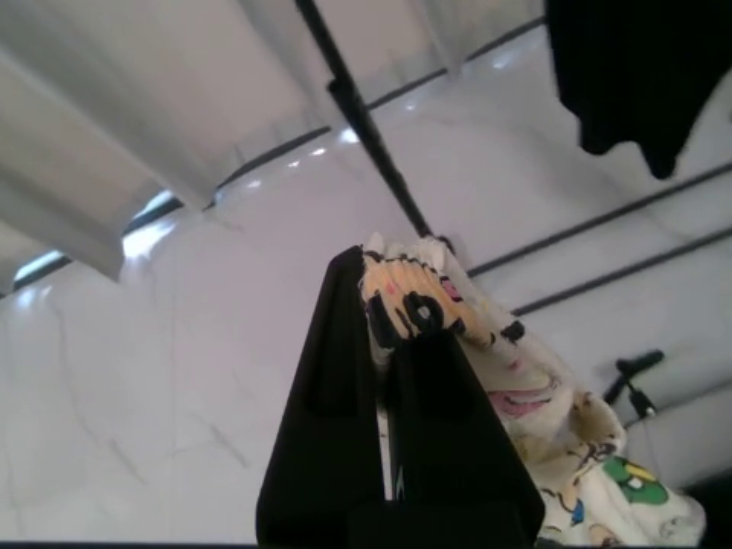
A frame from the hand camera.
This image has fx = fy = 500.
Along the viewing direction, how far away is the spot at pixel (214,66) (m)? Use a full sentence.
The spot at pixel (214,66) has a depth from the camera of 1.37 m.
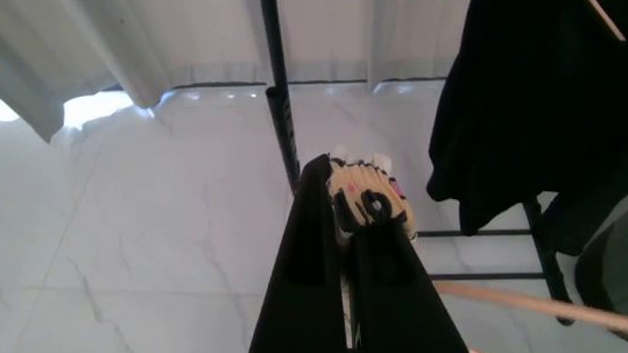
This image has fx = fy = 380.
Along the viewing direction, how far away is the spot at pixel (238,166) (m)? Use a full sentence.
The spot at pixel (238,166) has a depth from the camera of 1.43 m.
